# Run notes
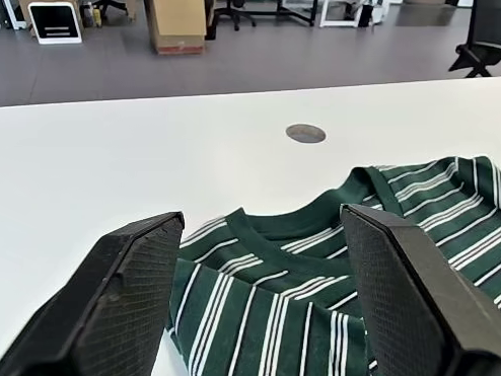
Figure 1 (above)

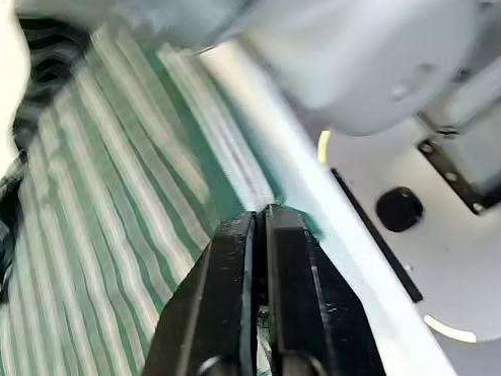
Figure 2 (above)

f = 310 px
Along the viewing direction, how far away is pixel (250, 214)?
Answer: 10.3 cm.
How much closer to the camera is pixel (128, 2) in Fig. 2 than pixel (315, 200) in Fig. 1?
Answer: 19.0 cm.
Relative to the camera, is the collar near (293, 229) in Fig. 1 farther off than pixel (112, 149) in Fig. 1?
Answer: No.
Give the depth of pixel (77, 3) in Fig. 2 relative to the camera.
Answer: 10.5 cm.
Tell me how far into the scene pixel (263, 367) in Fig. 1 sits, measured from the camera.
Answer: 17.5 cm.
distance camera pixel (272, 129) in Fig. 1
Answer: 42.1 cm.
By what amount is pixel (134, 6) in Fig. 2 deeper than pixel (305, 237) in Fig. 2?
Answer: 3.2 cm.
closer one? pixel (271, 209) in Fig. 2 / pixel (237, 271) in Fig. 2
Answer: Pixel (237, 271) in Fig. 2.
